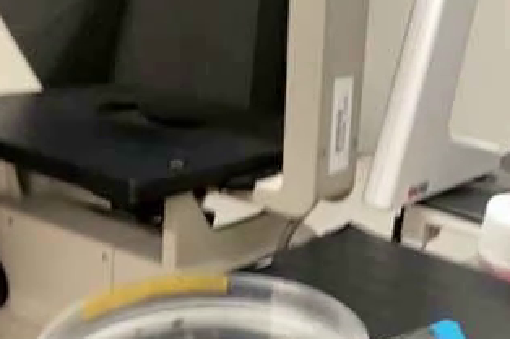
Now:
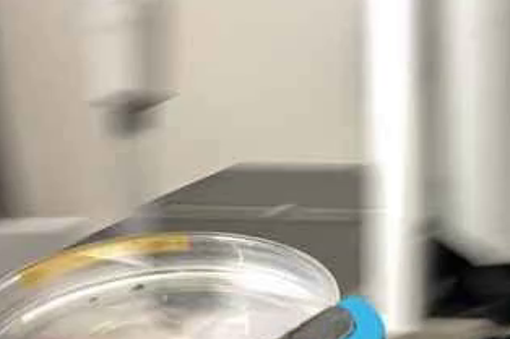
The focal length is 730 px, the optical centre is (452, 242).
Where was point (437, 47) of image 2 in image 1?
out of view
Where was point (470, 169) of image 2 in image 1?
out of view
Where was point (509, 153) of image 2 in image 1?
out of view
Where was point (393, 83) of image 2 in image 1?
out of view
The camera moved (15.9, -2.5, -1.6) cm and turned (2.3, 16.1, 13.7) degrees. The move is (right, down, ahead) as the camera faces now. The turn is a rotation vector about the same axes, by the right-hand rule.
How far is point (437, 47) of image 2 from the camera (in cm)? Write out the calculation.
In image 1: out of view, so can't triangulate
Depth by eye ≈ 39.9 cm
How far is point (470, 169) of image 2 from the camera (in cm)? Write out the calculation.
In image 1: out of view, so can't triangulate
Depth by eye ≈ 38.0 cm
